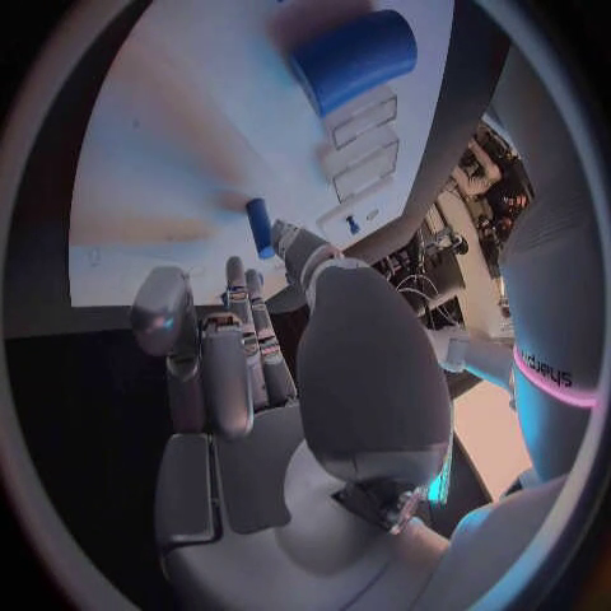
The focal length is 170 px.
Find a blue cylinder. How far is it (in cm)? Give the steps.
Location: (257, 213)
Edges: (253, 199), (268, 257)
Apparent size = sqrt((268 - 253)^2 + (257 - 199)^2) = 60 px
Real size ≈ 4.2 cm
Depth = focal length * real size / apparent size = 170 * 4.2 / 60 = 11.9 cm
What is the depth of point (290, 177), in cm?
13.4
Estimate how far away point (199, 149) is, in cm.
7.7
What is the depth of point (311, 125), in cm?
9.6
